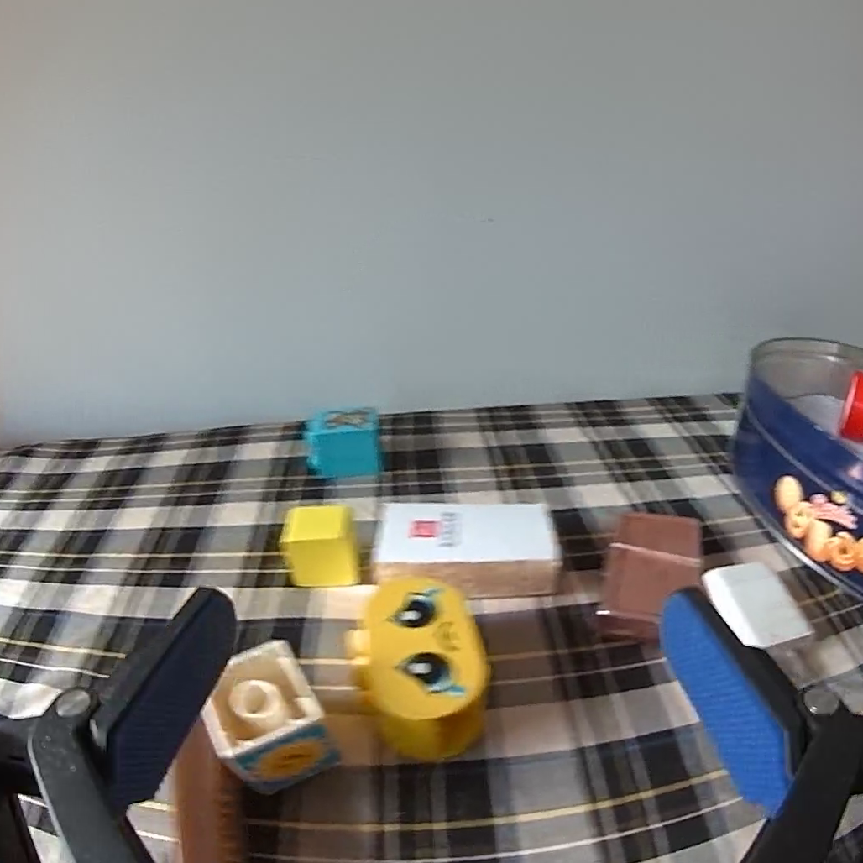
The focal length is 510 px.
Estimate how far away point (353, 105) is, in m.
0.28
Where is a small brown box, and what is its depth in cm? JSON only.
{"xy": [654, 560], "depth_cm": 20.8}
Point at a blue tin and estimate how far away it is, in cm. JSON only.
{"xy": [803, 495], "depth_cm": 21.5}
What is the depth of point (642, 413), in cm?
36.7
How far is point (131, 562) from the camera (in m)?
0.23
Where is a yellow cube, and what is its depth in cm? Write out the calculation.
Location: (318, 545)
Opposite edges: (316, 505), (321, 587)
Size in the image = √((321 - 316)² + (587 - 505)²) = 82 px
Physical size ≈ 3.7 cm
Depth = focal length × physical size / size in the image = 510 × 3.7 / 82 = 23.0 cm
